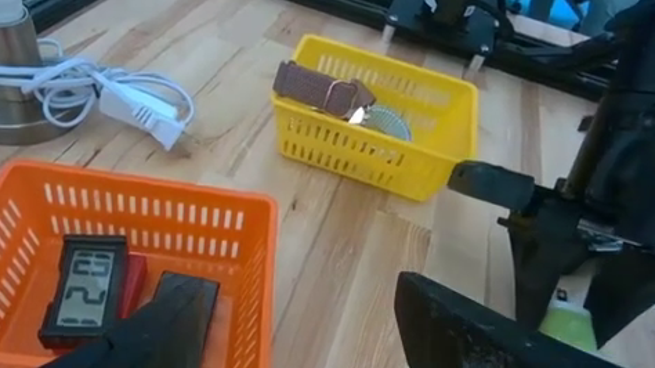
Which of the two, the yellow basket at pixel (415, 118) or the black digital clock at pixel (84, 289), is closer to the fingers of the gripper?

the black digital clock

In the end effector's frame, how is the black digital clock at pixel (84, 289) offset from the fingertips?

left by 10 cm / down by 6 cm / forward by 11 cm

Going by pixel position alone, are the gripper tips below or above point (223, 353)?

above

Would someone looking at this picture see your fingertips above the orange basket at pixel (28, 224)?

no

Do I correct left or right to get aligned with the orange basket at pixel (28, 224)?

left

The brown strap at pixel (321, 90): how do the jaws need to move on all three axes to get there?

right by 3 cm / up by 3 cm / forward by 23 cm

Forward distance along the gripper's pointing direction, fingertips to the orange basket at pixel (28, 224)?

15 cm

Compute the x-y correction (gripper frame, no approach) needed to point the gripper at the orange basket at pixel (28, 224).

left by 15 cm / down by 4 cm

